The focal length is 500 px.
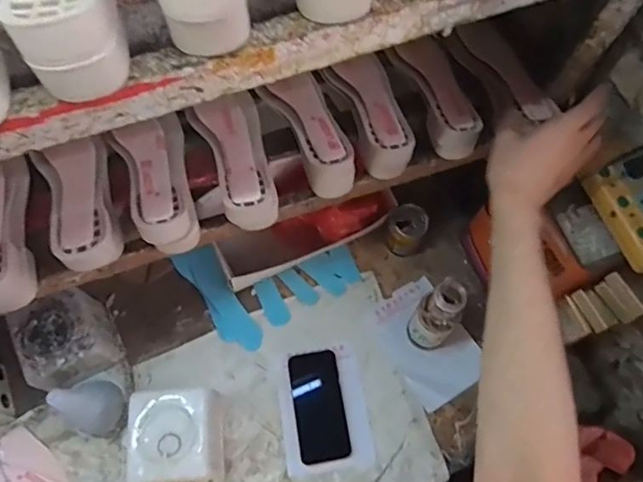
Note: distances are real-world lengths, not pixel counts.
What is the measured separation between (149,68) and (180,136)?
0.27m

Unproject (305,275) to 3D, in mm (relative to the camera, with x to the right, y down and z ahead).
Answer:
(-27, 58, 851)

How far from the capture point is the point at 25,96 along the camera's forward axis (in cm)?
31.0

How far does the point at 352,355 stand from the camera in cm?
80.0

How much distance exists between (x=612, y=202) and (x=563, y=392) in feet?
1.01

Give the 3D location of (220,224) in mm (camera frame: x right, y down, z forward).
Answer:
(-113, -18, 566)

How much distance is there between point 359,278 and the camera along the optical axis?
33.50 inches

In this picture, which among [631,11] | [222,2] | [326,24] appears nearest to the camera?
[222,2]

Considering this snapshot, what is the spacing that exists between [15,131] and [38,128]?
0.01m

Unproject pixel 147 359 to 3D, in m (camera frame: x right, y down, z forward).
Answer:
(-0.268, 0.184, 0.784)

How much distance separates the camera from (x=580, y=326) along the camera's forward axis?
63.9 cm

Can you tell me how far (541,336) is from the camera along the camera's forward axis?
0.38 metres

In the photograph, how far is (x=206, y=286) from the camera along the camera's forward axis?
2.739 feet

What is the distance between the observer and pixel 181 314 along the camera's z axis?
2.731 feet

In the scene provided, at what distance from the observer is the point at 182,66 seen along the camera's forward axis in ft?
1.06

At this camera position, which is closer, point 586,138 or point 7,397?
point 586,138

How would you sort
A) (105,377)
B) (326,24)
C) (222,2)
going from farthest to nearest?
(105,377) → (326,24) → (222,2)

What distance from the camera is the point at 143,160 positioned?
55.3 cm

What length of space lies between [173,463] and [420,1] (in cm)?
58.5

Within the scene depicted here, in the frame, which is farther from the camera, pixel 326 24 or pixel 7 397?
pixel 7 397

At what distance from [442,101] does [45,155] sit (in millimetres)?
465

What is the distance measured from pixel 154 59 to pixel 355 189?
31.9 cm
